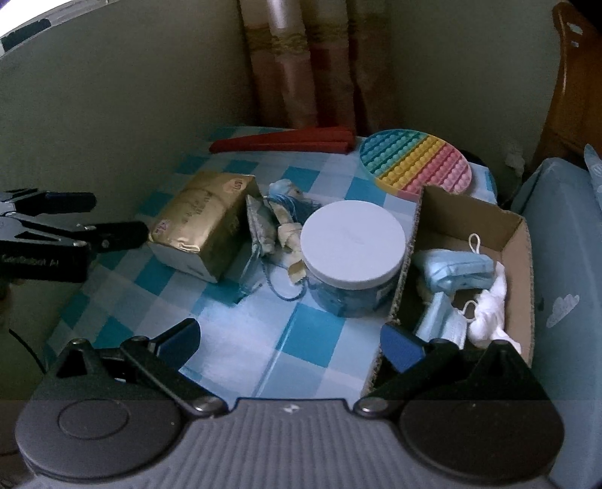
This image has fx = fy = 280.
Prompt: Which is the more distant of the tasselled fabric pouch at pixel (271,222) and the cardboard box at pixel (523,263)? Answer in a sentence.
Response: The tasselled fabric pouch sits farther back.

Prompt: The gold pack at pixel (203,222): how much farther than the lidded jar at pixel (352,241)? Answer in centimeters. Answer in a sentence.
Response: It's 5.2 cm farther away.

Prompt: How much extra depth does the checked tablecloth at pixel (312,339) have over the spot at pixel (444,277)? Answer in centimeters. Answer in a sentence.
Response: The checked tablecloth at pixel (312,339) sits 3.7 cm further back.

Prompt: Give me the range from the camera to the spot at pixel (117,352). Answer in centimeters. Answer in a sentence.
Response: That's 8.2 cm.

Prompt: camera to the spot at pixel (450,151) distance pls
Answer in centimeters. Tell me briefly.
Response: About 40.8 cm.

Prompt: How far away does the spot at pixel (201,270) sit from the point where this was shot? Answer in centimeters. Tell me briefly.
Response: Approximately 29.8 cm.

